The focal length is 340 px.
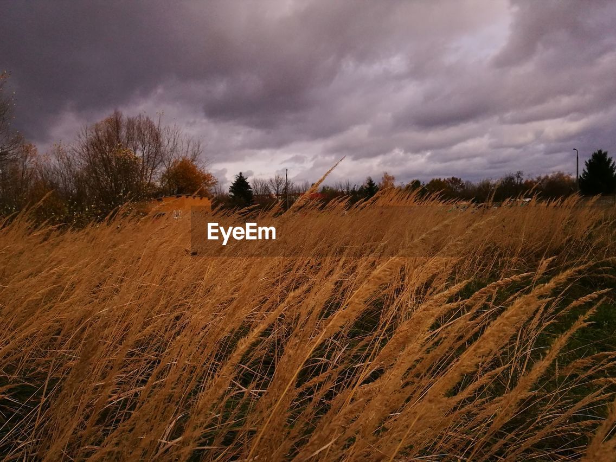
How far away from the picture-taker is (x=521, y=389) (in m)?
1.02

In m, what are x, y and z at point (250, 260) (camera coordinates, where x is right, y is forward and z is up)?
(-0.42, 2.47, -0.21)

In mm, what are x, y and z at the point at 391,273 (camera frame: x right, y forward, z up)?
(245, 1016, -125)

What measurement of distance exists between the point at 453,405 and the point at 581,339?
7.64ft

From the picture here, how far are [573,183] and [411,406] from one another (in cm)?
4964

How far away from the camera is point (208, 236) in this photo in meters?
3.72

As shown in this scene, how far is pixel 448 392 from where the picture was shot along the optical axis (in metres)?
1.96

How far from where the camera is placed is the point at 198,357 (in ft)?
5.20

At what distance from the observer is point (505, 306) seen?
107 inches

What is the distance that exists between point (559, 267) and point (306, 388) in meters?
3.62

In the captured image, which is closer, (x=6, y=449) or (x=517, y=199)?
(x=6, y=449)

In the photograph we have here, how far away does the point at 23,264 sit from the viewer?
2405 mm

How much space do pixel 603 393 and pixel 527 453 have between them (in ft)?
3.04

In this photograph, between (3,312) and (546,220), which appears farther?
(546,220)

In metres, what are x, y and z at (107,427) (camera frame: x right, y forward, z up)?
(-0.85, 1.40, -0.83)

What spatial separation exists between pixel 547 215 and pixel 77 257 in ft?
18.9

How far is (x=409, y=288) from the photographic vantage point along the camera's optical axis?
7.24ft

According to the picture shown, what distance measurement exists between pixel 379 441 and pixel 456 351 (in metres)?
1.53

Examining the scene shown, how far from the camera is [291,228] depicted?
3.62m

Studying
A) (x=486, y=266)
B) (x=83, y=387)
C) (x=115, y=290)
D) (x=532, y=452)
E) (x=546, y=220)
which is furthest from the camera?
(x=546, y=220)

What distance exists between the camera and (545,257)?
4.43 m

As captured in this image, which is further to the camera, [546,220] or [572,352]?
[546,220]

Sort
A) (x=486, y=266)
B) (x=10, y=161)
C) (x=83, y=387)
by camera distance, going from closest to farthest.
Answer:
(x=83, y=387) → (x=486, y=266) → (x=10, y=161)
